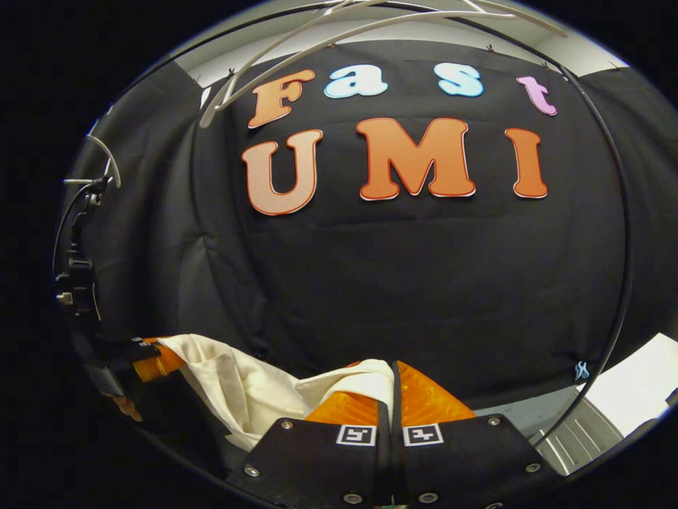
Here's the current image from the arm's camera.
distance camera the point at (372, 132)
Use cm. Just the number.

64.1

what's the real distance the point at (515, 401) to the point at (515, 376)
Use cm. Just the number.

22.4

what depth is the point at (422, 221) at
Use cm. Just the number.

65.1

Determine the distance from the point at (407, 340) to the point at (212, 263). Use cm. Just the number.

78.4

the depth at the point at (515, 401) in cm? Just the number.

64.0

